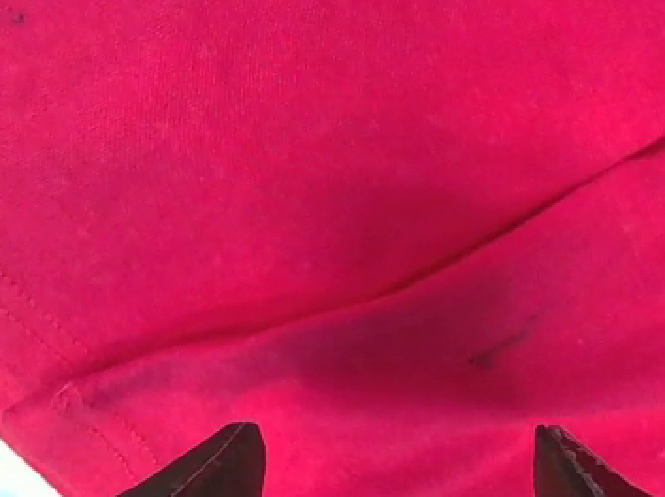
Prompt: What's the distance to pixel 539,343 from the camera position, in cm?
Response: 16 centimetres, roughly.

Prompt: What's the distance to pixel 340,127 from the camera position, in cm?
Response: 15 centimetres, roughly.

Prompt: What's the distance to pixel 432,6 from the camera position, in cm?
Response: 13 centimetres, roughly.

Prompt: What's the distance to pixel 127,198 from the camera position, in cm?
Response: 16 centimetres, roughly.

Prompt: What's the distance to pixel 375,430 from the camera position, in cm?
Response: 18 centimetres, roughly.

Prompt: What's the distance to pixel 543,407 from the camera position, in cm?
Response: 16 centimetres, roughly.

